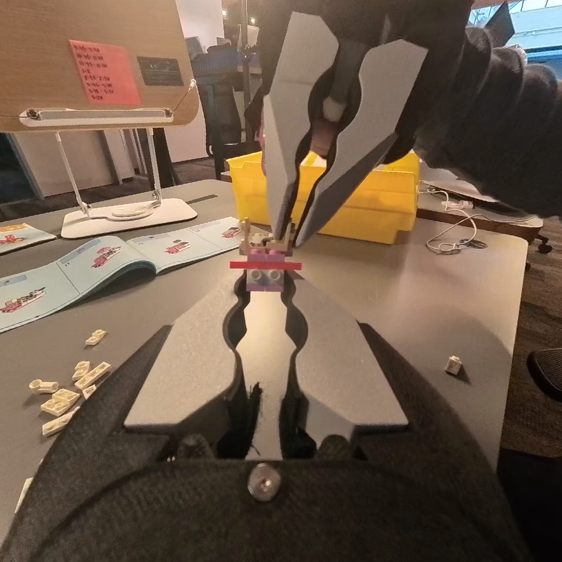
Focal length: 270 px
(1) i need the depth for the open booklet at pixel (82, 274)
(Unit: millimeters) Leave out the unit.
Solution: 310
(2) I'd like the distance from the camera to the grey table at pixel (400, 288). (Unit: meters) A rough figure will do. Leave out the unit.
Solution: 0.32
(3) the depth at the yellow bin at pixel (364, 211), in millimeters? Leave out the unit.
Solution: 408
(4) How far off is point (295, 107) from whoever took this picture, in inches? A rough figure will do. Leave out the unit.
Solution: 5
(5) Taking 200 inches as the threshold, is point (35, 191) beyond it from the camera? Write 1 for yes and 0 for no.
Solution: 0
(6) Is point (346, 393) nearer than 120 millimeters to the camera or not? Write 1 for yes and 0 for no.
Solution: 1
